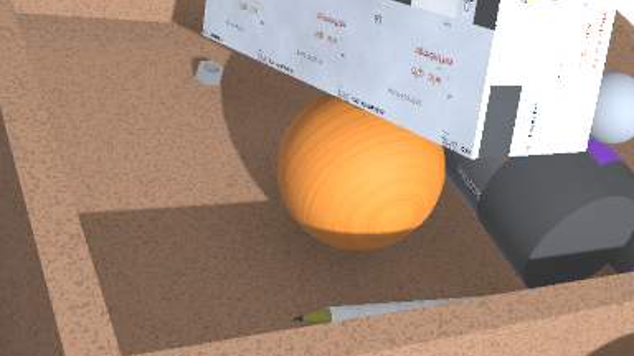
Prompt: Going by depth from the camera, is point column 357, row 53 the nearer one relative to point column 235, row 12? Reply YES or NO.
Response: YES

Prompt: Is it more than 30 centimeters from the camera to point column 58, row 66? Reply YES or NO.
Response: YES

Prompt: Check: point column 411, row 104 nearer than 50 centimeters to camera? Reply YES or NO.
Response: YES

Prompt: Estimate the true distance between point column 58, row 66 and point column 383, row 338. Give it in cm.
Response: roughly 25.1 centimeters

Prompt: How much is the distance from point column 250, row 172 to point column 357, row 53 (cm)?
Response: roughly 11.3 centimeters

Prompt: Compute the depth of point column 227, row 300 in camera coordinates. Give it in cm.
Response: roughly 37.6 centimeters

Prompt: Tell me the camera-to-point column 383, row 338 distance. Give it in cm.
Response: roughly 28.6 centimeters

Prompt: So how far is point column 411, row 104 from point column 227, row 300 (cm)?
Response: roughly 11.7 centimeters

